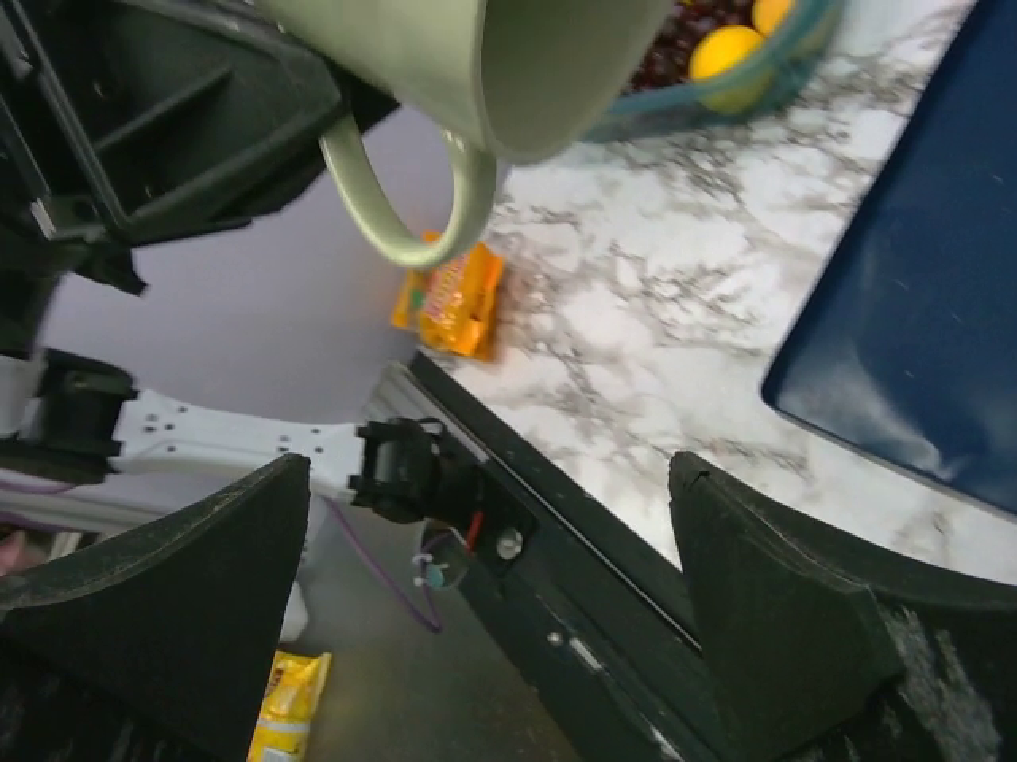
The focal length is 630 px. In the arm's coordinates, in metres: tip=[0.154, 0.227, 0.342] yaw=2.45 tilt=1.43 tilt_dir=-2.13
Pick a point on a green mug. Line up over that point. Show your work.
Green mug: pixel (514, 75)
Going straight down, the gripper lands at: (906, 614)
Error right in the image ≈ 0.038 m (measured in the arm's xy plane; from this camera angle, the point appears left of the landing spot)
Error up in the image ≈ 0.082 m
Image right, in the arm's axes = (cos(yaw), sin(yaw)) = (cos(2.45), sin(2.45)) = (-0.770, 0.638)
Image up, in the arm's axes = (-sin(yaw), cos(yaw)) = (-0.638, -0.770)
Move = error right * image right + error up * image up = 0.038 * (-0.770, 0.638) + 0.082 * (-0.638, -0.770) = (-0.082, -0.039) m
New position = tip + move = (0.154, 0.227) + (-0.082, -0.039) = (0.072, 0.188) m
Distance to move = sqrt((-0.082)^2 + (-0.039)^2) = 0.091 m
Lined up to begin with (within 0.02 m)? 0.091 >= 0.02, so no
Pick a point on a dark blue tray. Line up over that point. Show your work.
Dark blue tray: pixel (895, 364)
Going straight down, the gripper lands at: (906, 614)
Error right in the image ≈ 0.039 m
Error up in the image ≈ 0.150 m
Image right, in the arm's axes = (cos(yaw), sin(yaw)) = (cos(2.45), sin(2.45)) = (-0.770, 0.638)
Image up, in the arm's axes = (-sin(yaw), cos(yaw)) = (-0.638, -0.770)
Move = error right * image right + error up * image up = 0.039 * (-0.770, 0.638) + 0.150 * (-0.638, -0.770) = (-0.126, -0.091) m
New position = tip + move = (0.154, 0.227) + (-0.126, -0.091) = (0.028, 0.136) m
Distance to move = sqrt((-0.126)^2 + (-0.091)^2) = 0.155 m
Lined up to begin with (within 0.02 m)? 0.155 >= 0.02, so no
